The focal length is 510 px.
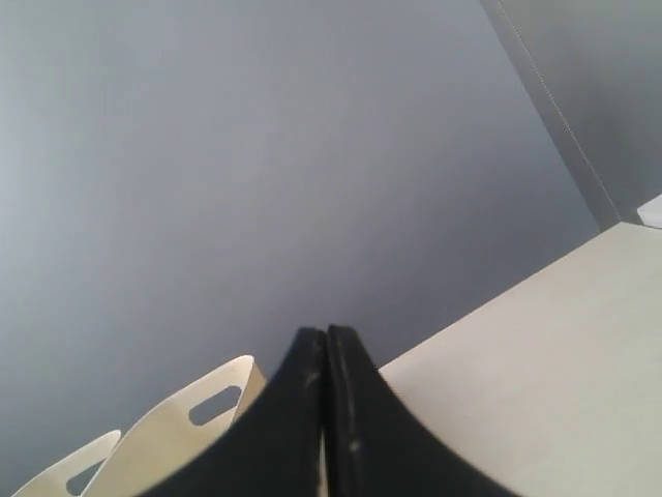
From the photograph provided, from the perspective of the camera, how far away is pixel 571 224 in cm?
101.4

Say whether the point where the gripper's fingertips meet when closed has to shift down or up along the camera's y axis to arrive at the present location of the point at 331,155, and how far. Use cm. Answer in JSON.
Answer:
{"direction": "up", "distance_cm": 16.5}

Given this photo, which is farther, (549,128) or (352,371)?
(549,128)

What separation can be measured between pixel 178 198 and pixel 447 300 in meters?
0.55

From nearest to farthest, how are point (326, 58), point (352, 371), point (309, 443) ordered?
point (309, 443)
point (352, 371)
point (326, 58)

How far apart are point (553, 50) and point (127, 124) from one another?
0.79 metres

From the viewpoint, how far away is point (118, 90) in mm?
900

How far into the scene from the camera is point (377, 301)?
1.00 m

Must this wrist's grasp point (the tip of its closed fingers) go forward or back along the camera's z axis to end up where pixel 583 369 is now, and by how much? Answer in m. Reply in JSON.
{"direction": "forward", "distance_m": 0.361}

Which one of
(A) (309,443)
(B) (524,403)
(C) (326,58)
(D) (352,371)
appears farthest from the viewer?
(C) (326,58)

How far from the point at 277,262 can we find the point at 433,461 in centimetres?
91.4

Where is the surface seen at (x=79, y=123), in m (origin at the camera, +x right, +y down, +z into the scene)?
(-0.438, -0.181, 0.901)

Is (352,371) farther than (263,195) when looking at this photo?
No

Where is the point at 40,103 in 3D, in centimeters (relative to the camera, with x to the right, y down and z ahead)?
(-49.9, -21.5, 89.1)

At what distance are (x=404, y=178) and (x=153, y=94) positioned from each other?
48.0 cm

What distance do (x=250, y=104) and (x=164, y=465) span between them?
59.9cm

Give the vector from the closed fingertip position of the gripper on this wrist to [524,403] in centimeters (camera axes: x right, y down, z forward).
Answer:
(18.5, 13.4, 36.4)

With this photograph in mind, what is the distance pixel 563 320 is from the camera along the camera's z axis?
568 mm

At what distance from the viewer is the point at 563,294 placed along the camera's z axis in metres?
0.61

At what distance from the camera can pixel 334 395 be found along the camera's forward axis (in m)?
0.09

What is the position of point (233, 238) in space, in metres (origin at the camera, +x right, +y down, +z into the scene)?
(-0.181, 0.021, 0.958)

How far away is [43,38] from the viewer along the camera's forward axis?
87.8 centimetres

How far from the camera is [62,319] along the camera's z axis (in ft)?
3.11

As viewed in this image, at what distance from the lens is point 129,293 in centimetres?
95.3

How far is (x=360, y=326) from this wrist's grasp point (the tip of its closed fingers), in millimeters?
907

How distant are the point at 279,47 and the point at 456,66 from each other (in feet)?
1.07

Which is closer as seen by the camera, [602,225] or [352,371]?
[352,371]
